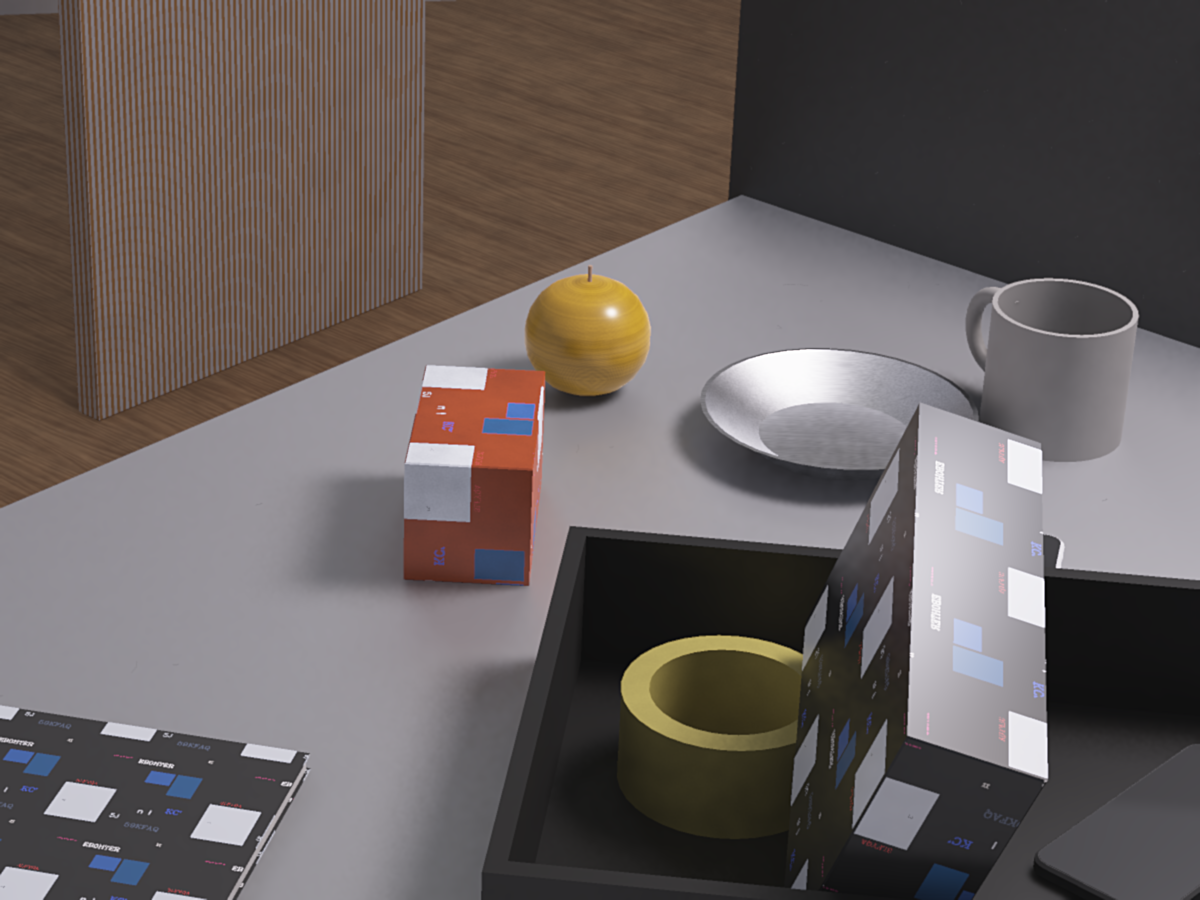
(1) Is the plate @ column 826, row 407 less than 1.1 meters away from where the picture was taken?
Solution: no
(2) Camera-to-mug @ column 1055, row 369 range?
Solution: 1.62 meters
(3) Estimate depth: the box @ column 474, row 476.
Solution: 1.46 meters
